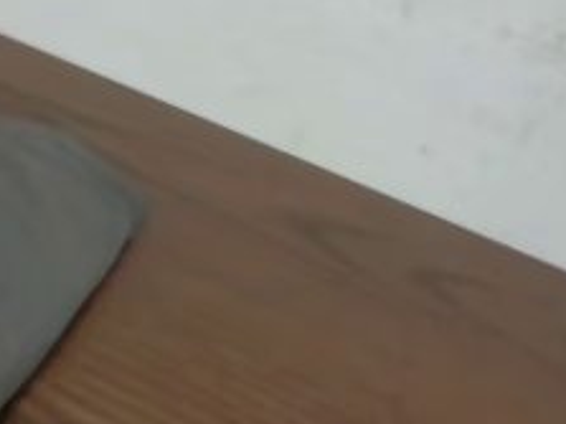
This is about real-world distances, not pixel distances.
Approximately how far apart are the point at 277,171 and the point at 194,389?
26.0 cm

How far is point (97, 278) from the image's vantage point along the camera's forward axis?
37.7 centimetres

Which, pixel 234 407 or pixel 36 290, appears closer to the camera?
pixel 36 290

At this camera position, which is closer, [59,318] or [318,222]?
[59,318]

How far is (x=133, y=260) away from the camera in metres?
0.441

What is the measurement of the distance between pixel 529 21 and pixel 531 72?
0.114 ft

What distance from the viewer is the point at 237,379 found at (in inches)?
15.37

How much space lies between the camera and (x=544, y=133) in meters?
0.601

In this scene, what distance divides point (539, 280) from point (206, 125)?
0.266 metres

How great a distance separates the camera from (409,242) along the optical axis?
0.584 m

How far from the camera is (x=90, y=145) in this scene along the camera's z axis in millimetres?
535

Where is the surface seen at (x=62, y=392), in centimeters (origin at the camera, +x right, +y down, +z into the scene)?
(-9.3, 7.6, 33.8)

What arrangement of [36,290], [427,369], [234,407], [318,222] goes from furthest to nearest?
1. [318,222]
2. [427,369]
3. [234,407]
4. [36,290]

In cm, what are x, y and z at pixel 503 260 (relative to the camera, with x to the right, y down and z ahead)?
(15.7, 3.5, 61.5)

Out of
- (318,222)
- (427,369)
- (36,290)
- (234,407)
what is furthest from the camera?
(318,222)

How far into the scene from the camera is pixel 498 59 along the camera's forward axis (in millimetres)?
587

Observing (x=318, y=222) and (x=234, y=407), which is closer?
(x=234, y=407)

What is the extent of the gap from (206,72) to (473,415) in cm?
32.3

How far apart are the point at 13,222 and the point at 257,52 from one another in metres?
0.308

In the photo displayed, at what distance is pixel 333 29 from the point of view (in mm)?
598

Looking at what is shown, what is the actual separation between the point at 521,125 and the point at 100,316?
34.8 centimetres

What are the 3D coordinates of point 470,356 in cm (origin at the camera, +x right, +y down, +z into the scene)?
(10.6, 8.3, 48.5)

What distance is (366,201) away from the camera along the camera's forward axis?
61.6 cm
